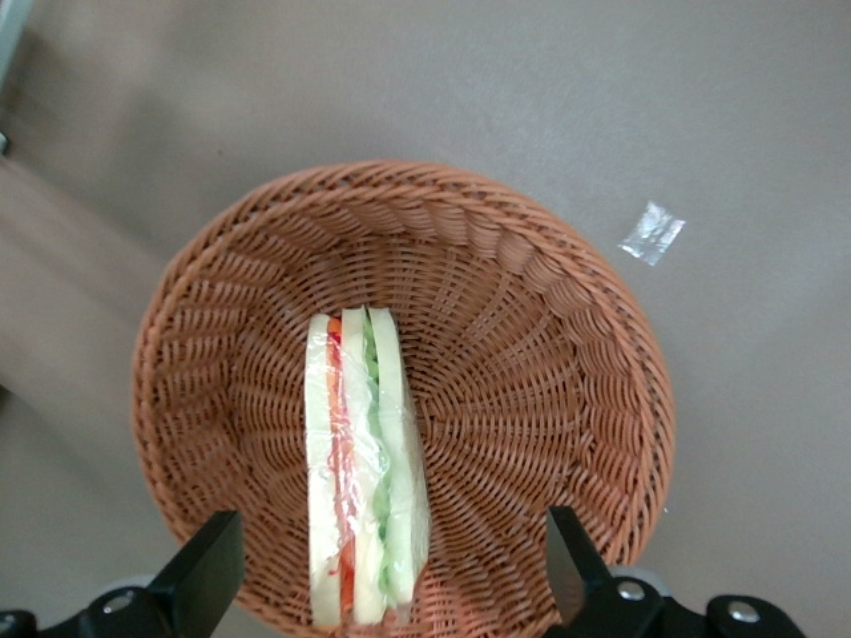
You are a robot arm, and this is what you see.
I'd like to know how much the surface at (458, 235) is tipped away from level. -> Roughly 61 degrees.
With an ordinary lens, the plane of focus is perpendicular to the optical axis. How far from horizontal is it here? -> Roughly 15 degrees.
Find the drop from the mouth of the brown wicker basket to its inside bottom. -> Roughly 0.047 metres.
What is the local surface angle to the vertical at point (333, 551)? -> Roughly 48 degrees.
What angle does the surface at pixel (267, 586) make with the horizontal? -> Roughly 62 degrees.
